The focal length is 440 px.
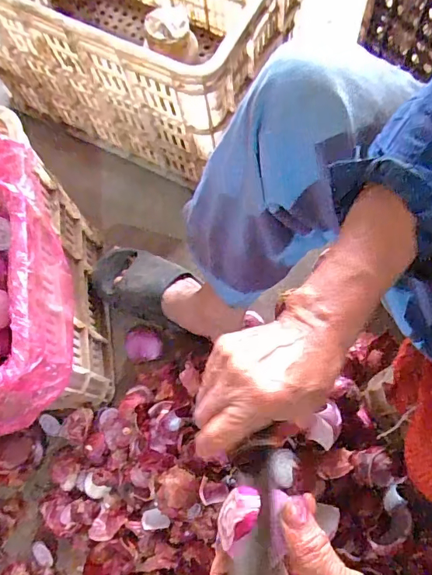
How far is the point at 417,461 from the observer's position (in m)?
0.42

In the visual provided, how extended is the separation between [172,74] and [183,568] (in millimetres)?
690

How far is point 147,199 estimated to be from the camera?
0.91 meters

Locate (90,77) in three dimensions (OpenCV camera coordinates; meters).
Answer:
(-0.186, -0.310, 0.749)

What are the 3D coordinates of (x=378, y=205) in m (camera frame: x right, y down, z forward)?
(0.120, -0.056, 0.321)

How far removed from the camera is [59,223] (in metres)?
0.67

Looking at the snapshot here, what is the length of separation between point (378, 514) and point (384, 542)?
47mm

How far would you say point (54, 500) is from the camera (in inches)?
27.55

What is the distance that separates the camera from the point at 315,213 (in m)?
0.43

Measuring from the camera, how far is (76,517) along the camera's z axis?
2.197 feet

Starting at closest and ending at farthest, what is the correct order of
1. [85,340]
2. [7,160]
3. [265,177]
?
[265,177] < [7,160] < [85,340]

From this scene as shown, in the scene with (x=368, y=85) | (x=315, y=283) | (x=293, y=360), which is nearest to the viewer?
(x=293, y=360)

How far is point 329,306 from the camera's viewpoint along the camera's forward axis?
30.9cm

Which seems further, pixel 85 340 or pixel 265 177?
pixel 85 340

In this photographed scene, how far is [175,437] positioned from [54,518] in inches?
9.48

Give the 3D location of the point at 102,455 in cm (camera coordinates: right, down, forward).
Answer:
(-18.3, 28.4, 70.5)

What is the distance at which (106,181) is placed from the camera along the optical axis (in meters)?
0.93

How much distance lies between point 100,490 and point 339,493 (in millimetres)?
384

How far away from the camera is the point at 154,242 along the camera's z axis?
0.87m

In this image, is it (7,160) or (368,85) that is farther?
(7,160)

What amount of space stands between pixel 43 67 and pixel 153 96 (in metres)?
0.24

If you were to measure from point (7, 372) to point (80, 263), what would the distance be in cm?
29.2

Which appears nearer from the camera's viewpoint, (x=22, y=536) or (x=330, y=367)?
(x=330, y=367)
